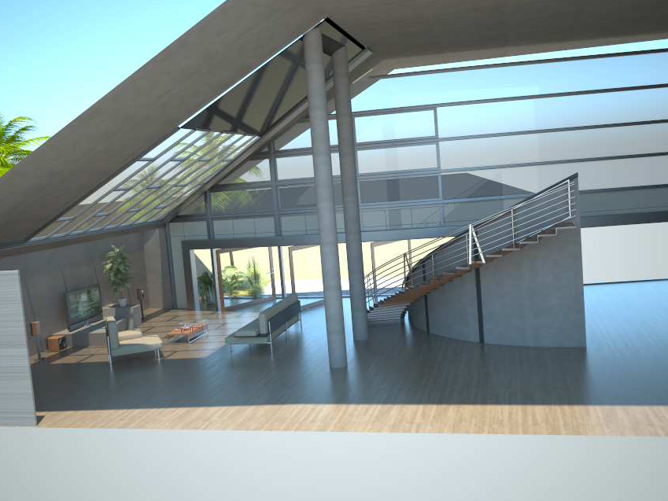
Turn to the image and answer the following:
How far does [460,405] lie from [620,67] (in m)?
12.2

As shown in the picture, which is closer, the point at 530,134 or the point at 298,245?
the point at 530,134

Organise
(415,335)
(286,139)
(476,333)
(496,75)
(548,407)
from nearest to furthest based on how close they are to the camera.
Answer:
(548,407) → (476,333) → (415,335) → (496,75) → (286,139)

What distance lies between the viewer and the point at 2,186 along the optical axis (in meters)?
12.3

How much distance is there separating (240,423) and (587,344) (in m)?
7.67

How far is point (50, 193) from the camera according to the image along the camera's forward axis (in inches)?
553

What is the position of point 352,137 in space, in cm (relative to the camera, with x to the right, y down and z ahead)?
(43, -266, 1634)

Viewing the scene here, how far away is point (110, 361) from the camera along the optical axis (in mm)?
16237

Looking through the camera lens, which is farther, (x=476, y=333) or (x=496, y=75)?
(x=496, y=75)

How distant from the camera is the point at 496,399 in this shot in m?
11.8

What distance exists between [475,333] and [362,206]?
6148mm

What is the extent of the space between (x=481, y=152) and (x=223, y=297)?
29.6 ft

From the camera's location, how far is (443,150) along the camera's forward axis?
19.8 m

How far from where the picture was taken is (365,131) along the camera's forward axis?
2017cm

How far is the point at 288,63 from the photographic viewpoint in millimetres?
14874

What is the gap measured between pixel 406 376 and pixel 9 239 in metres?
9.10

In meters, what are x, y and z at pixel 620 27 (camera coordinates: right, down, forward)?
(7.21, -5.62, 17.42)

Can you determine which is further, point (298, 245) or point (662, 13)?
point (298, 245)

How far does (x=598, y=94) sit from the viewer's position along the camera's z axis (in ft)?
63.2

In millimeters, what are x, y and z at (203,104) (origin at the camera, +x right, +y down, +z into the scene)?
(-2695, -3021, 14337)

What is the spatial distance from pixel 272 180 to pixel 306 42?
7626mm

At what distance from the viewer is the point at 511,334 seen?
15121mm

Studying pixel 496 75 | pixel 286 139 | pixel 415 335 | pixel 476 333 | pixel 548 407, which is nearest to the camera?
pixel 548 407
